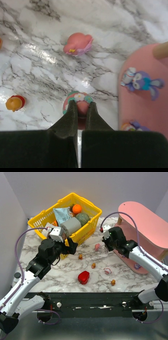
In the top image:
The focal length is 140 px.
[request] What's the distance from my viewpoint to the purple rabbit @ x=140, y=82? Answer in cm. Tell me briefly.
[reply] Looks like 24.5 centimeters.
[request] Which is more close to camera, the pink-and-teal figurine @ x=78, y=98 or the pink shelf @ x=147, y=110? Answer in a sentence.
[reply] The pink-and-teal figurine is closest.
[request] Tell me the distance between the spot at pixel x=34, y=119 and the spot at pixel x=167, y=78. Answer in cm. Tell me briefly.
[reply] Close to 30.1 centimeters.
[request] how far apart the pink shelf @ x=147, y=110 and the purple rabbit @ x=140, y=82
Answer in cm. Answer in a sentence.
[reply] It's about 9.1 centimeters.
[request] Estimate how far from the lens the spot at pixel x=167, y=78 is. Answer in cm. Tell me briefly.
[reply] 30.6 centimeters.
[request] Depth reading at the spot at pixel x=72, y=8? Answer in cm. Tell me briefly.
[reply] 30.1 centimeters or so.
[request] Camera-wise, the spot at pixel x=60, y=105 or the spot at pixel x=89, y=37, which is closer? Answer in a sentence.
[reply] It looks like the spot at pixel x=89, y=37 is nearer.
